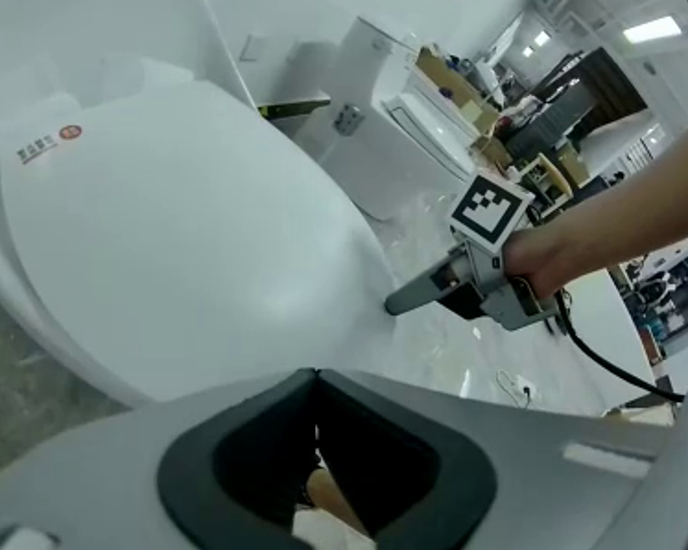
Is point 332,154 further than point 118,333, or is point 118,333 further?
point 332,154

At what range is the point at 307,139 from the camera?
3.667 ft

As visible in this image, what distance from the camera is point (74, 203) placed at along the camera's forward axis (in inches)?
6.24

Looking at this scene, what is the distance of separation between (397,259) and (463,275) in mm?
923

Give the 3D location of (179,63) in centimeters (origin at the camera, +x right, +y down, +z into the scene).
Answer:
(-23.2, -30.1, 28.8)

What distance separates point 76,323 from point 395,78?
1.223 m

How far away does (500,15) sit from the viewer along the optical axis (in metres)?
2.468

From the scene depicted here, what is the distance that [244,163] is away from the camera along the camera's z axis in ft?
0.969

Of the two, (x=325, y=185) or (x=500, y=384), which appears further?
(x=500, y=384)

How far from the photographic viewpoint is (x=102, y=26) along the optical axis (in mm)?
163

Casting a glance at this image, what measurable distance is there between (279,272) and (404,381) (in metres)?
0.791

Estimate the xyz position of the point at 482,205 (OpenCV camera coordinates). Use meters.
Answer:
(0.136, -0.064, 0.254)

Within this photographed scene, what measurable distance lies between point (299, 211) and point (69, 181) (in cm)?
24.0

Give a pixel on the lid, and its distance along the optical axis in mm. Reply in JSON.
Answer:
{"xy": [170, 250], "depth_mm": 205}

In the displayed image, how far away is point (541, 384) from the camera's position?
1.583 meters

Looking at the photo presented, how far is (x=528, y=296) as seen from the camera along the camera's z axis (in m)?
0.262

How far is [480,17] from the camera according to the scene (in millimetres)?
2041

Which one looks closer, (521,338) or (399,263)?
(399,263)
